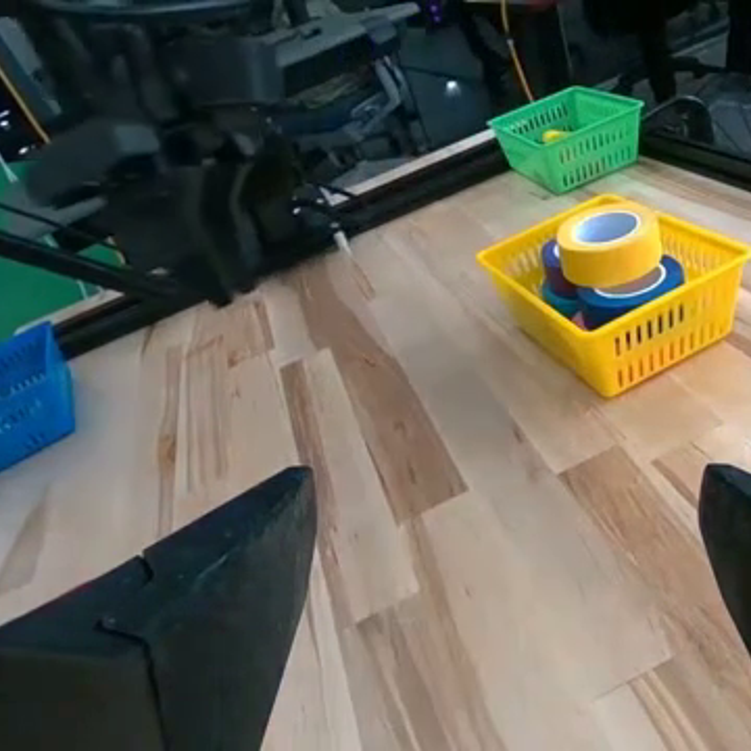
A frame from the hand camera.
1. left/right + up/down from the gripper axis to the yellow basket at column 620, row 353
Right by 8.1 centimeters, down by 6.3 centimeters.
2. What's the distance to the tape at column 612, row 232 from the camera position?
About 41.2 centimeters.
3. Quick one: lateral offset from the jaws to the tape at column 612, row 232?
Right by 8.6 centimeters.
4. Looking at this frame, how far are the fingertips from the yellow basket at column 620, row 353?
About 27.7 centimeters.
